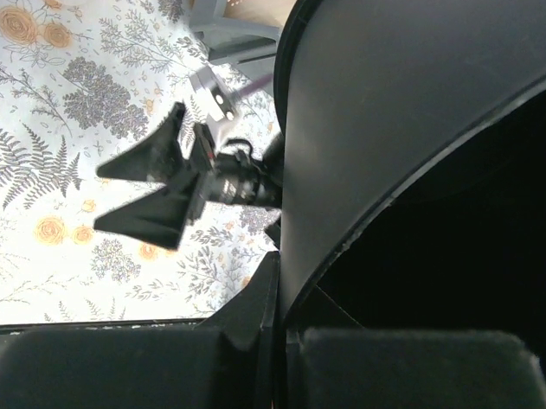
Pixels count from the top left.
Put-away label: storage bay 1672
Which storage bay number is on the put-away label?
The label says storage bay 1672.
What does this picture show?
A large dark curved object with a rim fills the right side, near a black two-pronged mechanical gripper over a pale surface printed with flowers and ferns.
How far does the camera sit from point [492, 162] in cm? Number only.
21.1
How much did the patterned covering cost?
The photo can't show what the patterned covering cost.
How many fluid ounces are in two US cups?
16 fluid ounces
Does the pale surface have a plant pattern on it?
Yes, it does.
